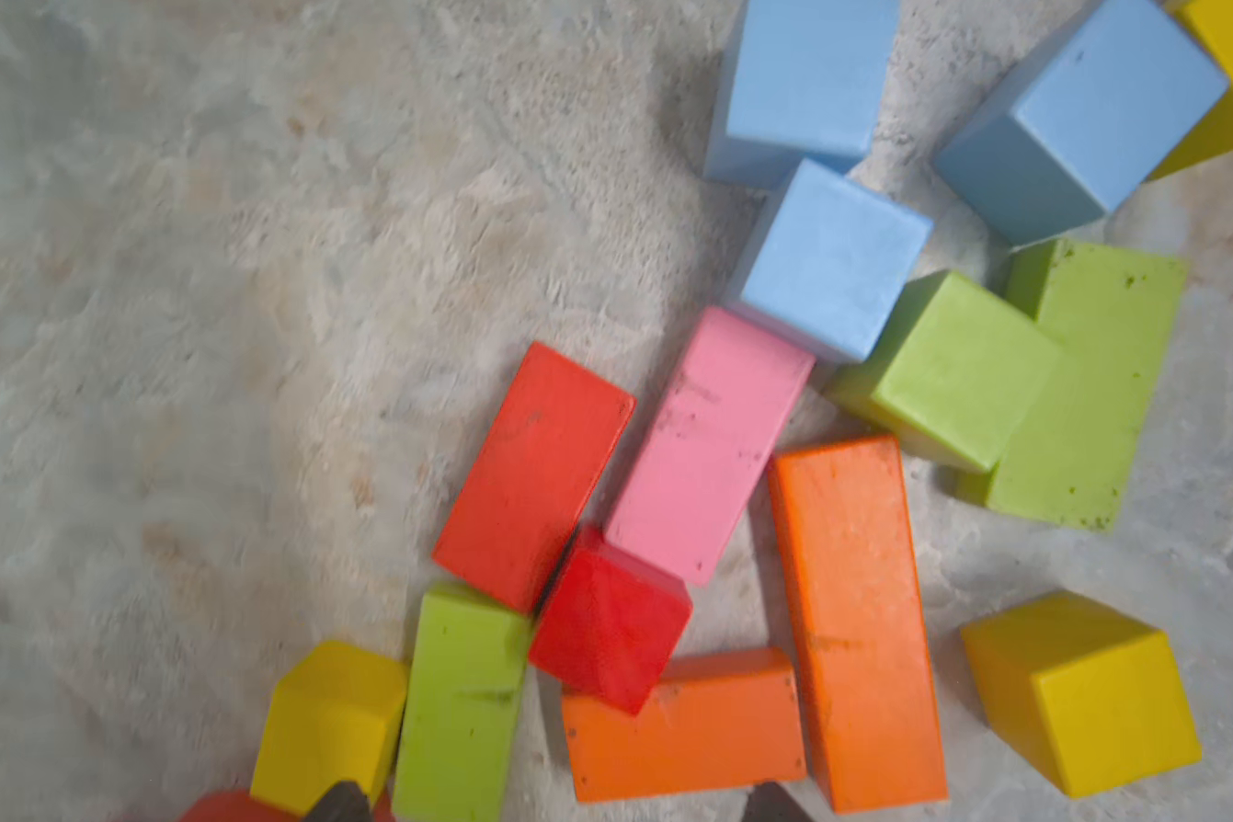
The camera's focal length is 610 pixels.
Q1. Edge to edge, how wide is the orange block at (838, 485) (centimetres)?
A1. The orange block at (838, 485) has a width of 3.1cm.

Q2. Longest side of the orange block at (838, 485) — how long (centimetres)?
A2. The real-world length of the orange block at (838, 485) comes to approximately 8.7cm.

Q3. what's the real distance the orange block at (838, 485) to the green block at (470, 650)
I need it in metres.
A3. The estimated distance from the green block at (470, 650) to the orange block at (838, 485) is 0.099m.

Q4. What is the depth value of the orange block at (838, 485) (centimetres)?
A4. Along the camera's viewing axis, the orange block at (838, 485) is 14.8cm out.

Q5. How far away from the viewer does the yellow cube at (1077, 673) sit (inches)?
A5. From where the picture was taken, the yellow cube at (1077, 673) is about 5.3in away.

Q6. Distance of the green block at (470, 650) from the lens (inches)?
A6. Looking through the camera, the green block at (470, 650) is about 6.2in away.

